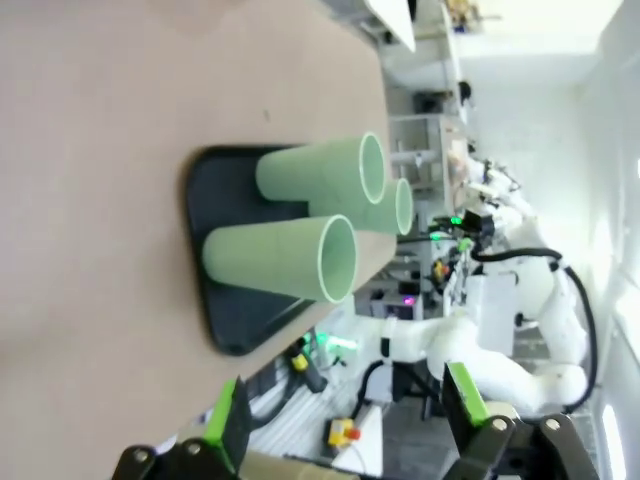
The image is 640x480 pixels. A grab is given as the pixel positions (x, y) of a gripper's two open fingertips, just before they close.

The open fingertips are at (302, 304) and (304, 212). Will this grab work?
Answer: Yes

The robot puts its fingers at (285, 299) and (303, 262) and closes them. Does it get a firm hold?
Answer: Yes

